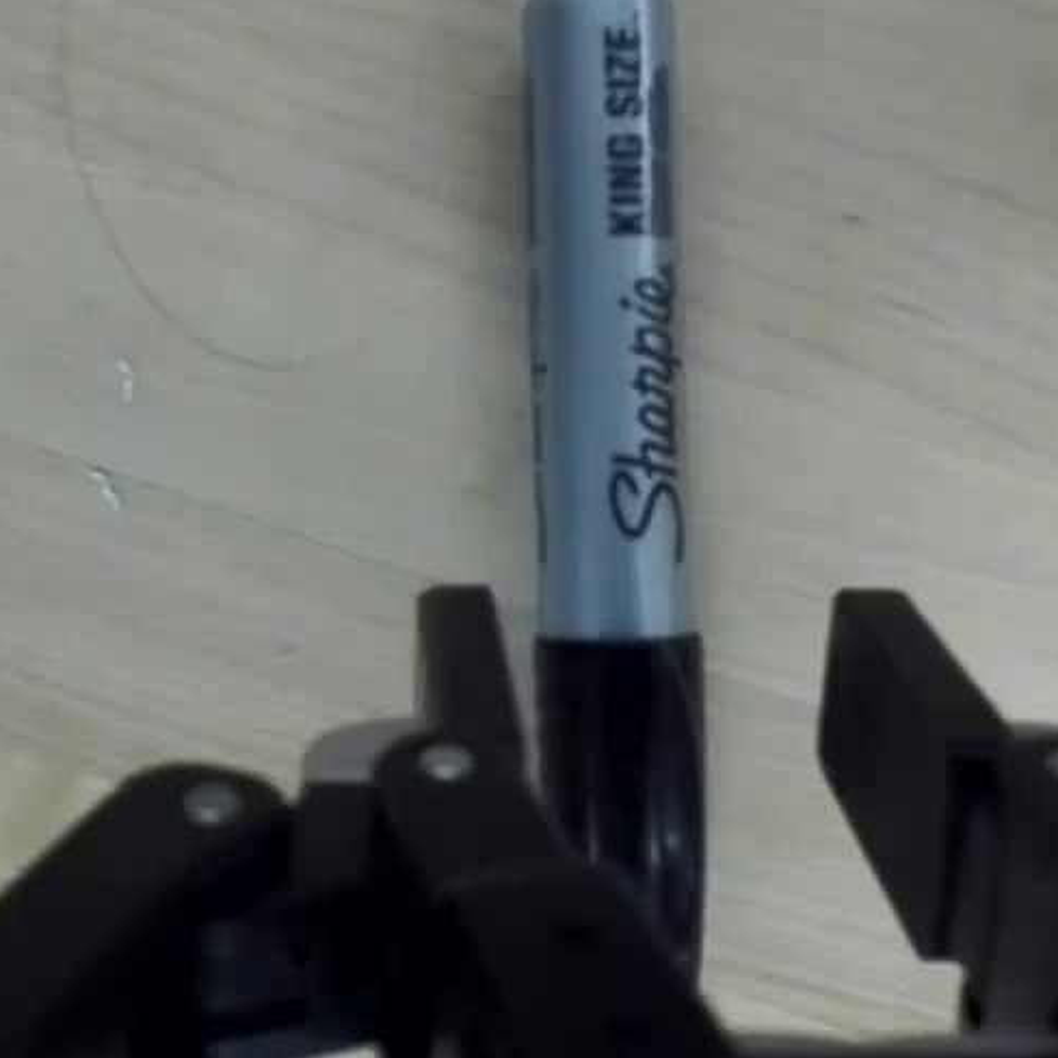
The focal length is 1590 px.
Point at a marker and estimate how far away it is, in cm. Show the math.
Location: (619, 650)
Edge pixels: (537, 465), (680, 461)
Size in the image = √((680 − 537)² + (465 − 461)²) = 143 px
Real size ≈ 1.9 cm
Distance from the camera = focal length × real size / size in the image = 1590 × 1.9 / 143 = 21.1 cm
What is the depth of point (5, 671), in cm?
23.0
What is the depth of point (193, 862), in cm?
11.0
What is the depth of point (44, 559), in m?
0.229
